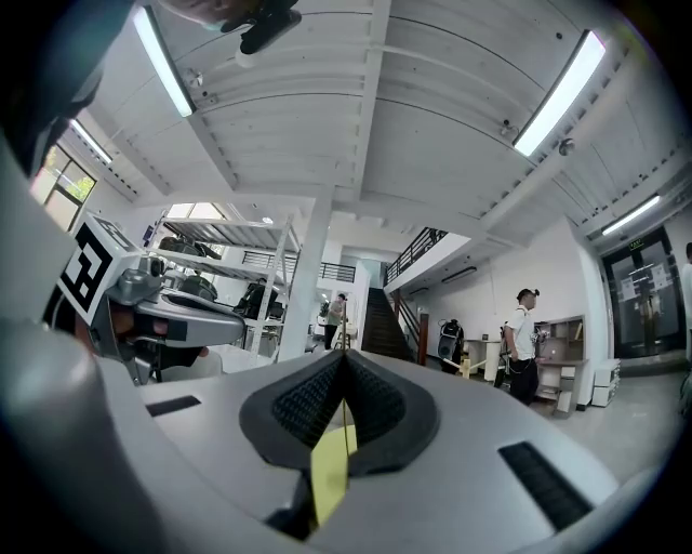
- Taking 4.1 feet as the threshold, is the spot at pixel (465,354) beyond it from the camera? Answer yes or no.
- Yes
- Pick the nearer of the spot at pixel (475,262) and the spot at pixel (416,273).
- The spot at pixel (475,262)
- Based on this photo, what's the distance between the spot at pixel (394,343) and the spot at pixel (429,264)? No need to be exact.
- 8 feet
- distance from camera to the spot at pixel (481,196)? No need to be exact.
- 6 feet
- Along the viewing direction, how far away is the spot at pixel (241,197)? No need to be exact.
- 7 feet
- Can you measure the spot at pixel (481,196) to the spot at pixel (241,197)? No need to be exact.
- 11 feet
